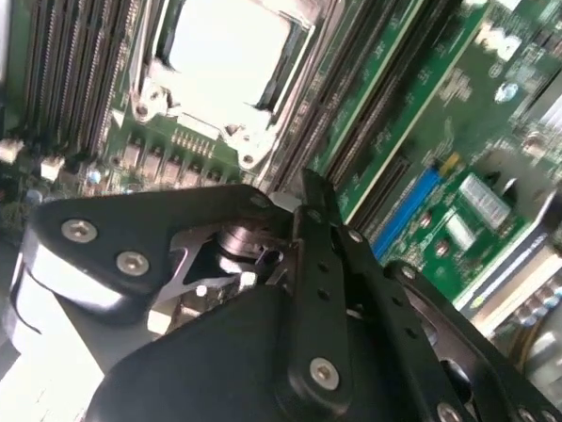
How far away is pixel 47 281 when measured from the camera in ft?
0.231

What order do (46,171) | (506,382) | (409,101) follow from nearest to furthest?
(506,382) < (409,101) < (46,171)

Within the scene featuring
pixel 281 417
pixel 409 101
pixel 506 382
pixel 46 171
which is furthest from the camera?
pixel 46 171

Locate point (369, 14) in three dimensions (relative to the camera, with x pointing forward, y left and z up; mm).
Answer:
(153, -37, 81)

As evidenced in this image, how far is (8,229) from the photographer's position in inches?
8.66

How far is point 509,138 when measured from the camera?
0.179 meters

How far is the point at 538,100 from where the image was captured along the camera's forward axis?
0.166 meters

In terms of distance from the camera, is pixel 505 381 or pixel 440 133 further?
pixel 440 133

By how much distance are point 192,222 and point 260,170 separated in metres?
0.100

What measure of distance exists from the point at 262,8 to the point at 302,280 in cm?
11.7

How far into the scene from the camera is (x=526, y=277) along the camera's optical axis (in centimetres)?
20.3

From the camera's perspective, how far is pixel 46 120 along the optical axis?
0.593 feet

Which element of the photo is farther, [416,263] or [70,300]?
[416,263]

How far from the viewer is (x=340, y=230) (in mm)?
131

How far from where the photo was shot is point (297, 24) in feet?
0.502

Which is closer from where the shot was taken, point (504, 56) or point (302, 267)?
point (302, 267)

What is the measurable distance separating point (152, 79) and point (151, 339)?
0.129 meters

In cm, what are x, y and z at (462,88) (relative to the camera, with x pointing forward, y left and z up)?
(16.8, -8.3, 5.6)

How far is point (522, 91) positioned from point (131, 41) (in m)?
0.178

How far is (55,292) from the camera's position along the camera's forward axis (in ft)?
0.232

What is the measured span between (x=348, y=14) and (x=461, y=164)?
82 millimetres

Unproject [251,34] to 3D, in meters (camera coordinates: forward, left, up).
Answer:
(0.155, 0.012, 0.074)

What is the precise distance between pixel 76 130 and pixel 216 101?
73 mm
